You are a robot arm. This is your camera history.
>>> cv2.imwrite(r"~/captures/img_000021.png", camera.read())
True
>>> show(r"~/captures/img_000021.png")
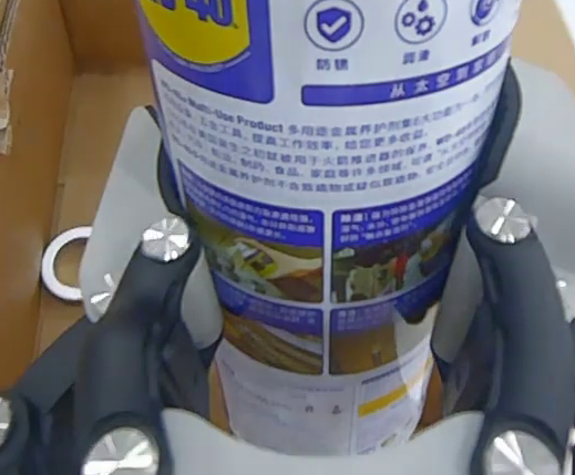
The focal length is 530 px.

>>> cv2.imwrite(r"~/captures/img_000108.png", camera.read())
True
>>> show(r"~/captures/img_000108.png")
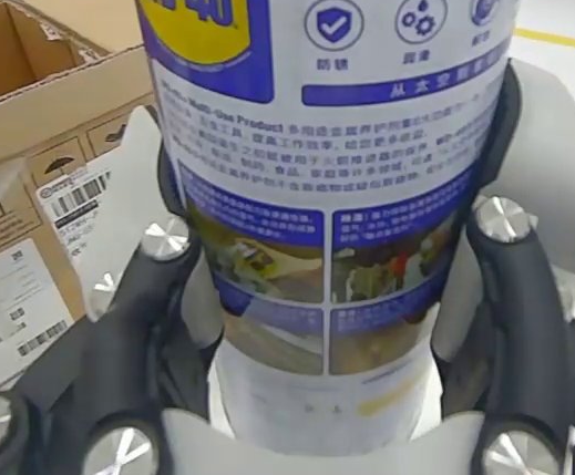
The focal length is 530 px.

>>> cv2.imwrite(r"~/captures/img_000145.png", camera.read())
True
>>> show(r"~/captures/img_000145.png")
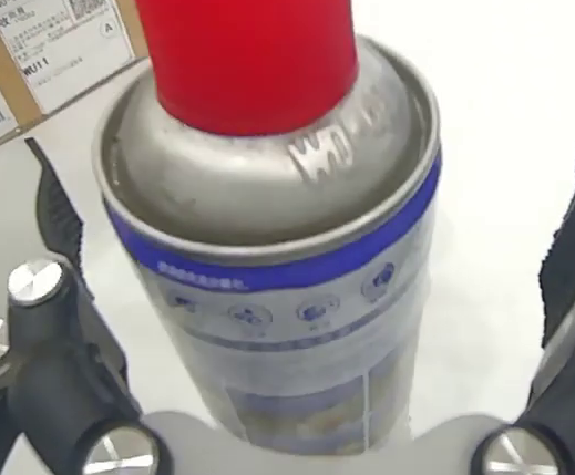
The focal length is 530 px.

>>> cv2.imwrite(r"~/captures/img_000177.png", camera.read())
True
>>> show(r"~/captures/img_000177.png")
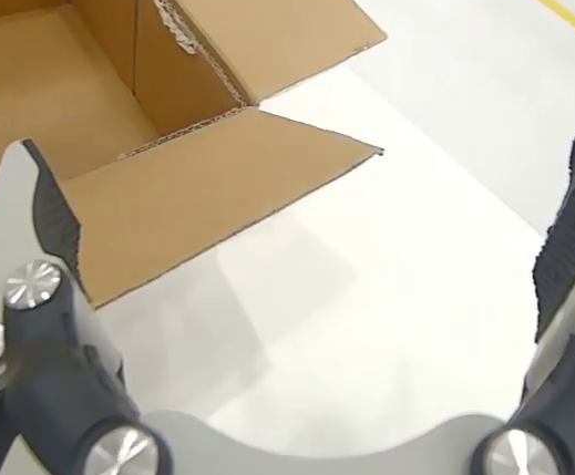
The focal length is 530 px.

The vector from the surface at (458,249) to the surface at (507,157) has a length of 110.9 centimeters.
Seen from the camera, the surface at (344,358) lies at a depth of 45.0 centimeters.
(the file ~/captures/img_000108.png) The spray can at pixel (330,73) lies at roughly 6.5 centimeters from the camera.
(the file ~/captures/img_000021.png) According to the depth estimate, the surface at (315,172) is 7.7 centimeters from the camera.
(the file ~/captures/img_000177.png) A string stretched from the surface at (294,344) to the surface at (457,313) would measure 15.1 centimeters.
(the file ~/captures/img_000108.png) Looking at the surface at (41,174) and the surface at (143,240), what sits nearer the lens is the surface at (143,240).
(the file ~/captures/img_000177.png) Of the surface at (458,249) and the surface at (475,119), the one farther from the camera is the surface at (475,119).
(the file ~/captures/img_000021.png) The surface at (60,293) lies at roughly 38.0 centimeters from the camera.
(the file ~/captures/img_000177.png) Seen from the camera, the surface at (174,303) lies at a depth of 44.0 centimeters.
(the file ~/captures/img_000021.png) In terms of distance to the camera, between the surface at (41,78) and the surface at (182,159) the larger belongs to the surface at (41,78).
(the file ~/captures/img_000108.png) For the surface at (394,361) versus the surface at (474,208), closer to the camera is the surface at (474,208).
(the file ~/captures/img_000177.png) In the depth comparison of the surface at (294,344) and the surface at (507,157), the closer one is the surface at (294,344).
